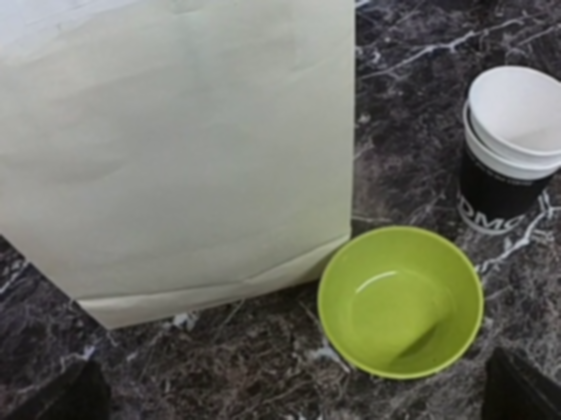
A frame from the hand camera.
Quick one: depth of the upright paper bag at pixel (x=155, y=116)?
19.5 centimetres.
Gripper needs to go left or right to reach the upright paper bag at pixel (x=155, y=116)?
Left.
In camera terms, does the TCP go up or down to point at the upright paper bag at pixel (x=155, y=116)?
Up.
